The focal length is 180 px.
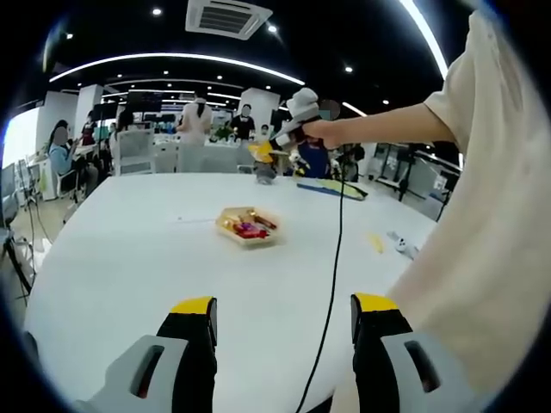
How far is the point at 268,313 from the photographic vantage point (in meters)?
0.306

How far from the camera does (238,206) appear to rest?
2.370 feet

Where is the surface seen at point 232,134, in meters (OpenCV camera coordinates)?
(-0.842, -1.379, 2.959)

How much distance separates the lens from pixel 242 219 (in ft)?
1.967

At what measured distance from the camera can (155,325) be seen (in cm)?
20.9

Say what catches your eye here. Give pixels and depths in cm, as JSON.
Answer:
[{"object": "white table", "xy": [129, 258], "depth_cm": 31.7}]

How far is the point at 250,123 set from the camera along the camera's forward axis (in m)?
3.697

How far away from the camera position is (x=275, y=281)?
15.33 inches

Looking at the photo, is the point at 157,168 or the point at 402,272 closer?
the point at 402,272

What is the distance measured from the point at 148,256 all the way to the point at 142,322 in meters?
0.184

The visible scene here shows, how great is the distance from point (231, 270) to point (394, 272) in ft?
1.640

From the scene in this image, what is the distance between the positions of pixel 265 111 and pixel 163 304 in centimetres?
588.1

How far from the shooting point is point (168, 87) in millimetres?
4205

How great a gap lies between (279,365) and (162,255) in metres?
0.350

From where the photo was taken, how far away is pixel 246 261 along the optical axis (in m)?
0.432

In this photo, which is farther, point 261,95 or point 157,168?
point 261,95

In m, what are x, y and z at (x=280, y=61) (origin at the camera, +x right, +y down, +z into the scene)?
(-0.004, -3.429, 3.103)

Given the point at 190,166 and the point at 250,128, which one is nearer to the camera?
the point at 190,166
